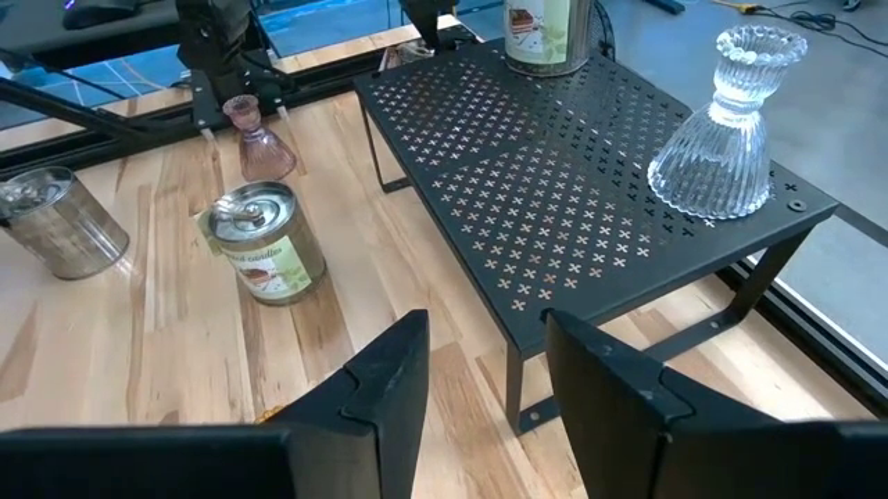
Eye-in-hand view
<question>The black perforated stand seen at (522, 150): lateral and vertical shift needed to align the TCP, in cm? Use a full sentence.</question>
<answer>Before approaching the black perforated stand, the arm must first move 3.9 cm right and 0.9 cm up.</answer>
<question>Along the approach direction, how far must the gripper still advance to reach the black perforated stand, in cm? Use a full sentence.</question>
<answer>The approach depth from the fingertips to the black perforated stand is about 23.1 cm.</answer>
